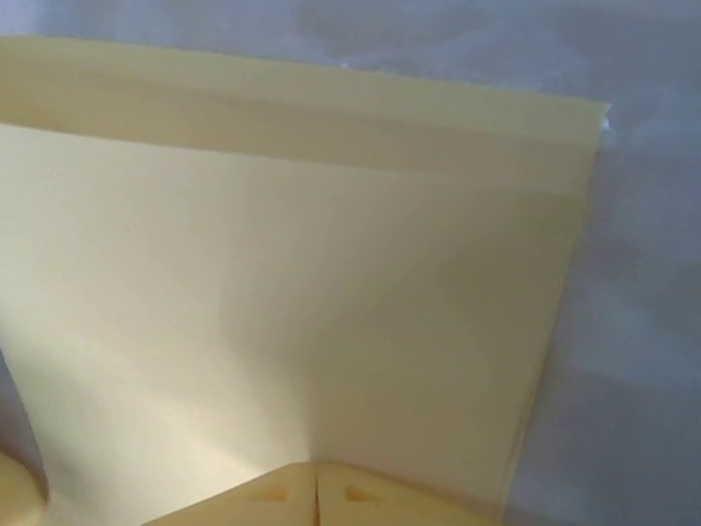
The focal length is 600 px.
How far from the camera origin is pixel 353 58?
70 mm

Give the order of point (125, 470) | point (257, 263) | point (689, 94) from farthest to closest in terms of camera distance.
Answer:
point (125, 470)
point (257, 263)
point (689, 94)

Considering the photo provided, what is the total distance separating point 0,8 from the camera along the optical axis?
94 mm

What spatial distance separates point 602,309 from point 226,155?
0.046m

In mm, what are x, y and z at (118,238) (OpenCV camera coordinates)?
(-33, -3, 84)

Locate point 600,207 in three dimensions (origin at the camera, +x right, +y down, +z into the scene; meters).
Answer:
(0.026, -0.006, 0.062)

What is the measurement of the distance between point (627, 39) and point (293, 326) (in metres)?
0.050

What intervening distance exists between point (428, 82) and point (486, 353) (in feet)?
0.105

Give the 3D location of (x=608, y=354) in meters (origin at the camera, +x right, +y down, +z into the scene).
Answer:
(0.028, 0.010, 0.066)

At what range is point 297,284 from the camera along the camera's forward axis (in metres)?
0.076

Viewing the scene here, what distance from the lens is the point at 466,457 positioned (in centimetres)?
7.7

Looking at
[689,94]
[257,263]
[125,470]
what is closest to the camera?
[689,94]

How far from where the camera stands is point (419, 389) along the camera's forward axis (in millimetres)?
76

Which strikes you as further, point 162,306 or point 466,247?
point 162,306

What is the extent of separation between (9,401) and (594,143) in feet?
0.427

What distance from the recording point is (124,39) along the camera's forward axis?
84 mm

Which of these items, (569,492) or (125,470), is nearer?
(569,492)

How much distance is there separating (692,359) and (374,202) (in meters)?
0.037

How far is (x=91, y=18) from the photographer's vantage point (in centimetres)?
8.6

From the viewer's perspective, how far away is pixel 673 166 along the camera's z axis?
0.058 m

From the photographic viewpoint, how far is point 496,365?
0.071m

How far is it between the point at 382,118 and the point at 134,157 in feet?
0.109
